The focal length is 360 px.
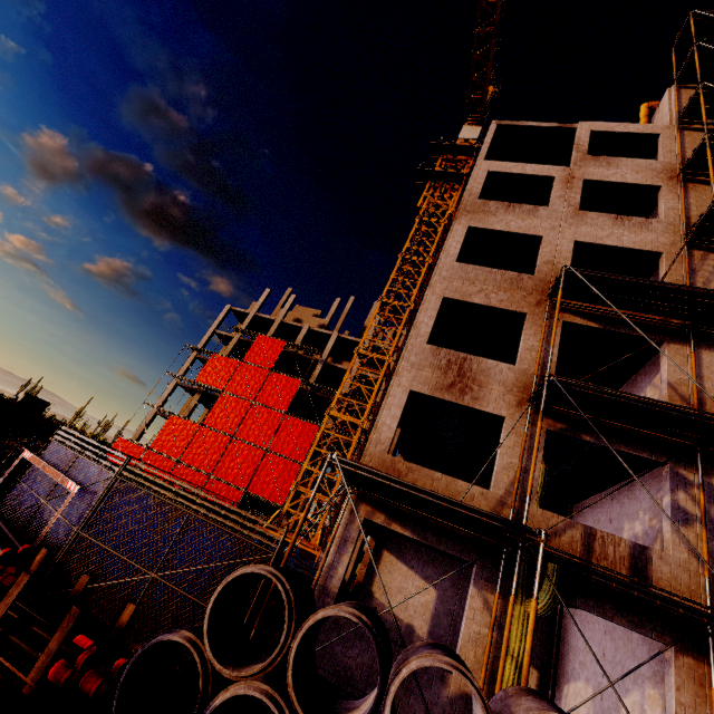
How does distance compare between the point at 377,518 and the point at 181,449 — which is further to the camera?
the point at 181,449

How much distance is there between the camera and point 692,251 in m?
12.6

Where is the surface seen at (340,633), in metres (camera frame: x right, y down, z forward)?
(-0.37, 6.40, 8.27)

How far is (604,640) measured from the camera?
421 inches

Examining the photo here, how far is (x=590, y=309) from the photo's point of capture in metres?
11.7

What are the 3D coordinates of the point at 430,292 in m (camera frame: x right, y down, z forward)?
(2.72, -2.39, 13.28)

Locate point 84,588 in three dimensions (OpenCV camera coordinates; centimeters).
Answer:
(-493, 418, 645)

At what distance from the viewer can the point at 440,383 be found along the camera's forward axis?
11281mm

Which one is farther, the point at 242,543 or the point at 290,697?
the point at 242,543

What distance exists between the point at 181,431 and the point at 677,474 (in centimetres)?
3829

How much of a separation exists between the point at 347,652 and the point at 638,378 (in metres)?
13.0

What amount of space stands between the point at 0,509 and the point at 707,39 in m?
32.4

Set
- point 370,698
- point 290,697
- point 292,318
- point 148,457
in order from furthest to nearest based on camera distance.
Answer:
point 292,318
point 148,457
point 370,698
point 290,697

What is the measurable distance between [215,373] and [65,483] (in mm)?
33619

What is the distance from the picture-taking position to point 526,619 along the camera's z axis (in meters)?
7.93

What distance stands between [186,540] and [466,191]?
55.1ft

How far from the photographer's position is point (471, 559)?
28.5 feet

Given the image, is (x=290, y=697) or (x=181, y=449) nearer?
(x=290, y=697)

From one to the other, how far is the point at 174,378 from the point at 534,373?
42007 mm

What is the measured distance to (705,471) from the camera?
9000 millimetres

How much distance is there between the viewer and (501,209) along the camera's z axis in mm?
15164

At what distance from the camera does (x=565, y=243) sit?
44.8 feet

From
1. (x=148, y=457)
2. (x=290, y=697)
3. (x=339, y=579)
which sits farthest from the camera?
(x=148, y=457)
